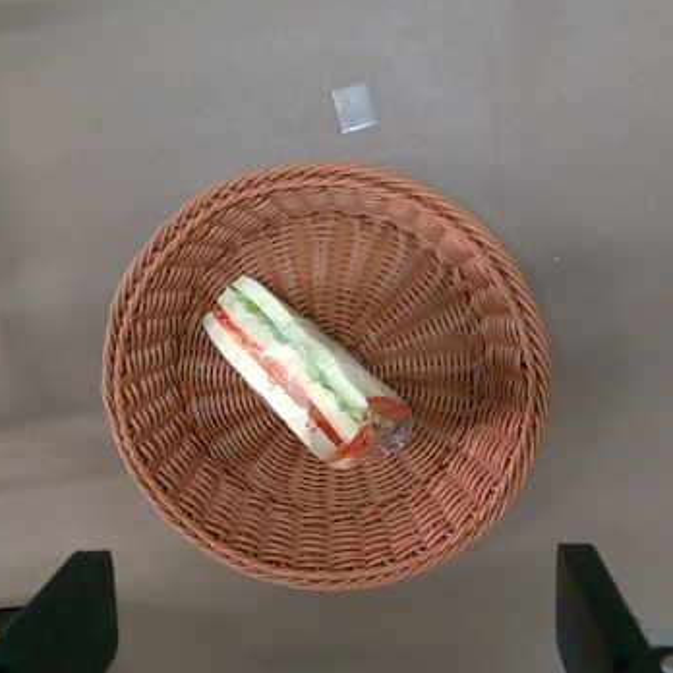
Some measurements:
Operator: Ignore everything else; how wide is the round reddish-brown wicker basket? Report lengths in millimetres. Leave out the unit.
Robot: 294
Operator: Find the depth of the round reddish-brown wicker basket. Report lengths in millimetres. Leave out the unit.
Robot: 524
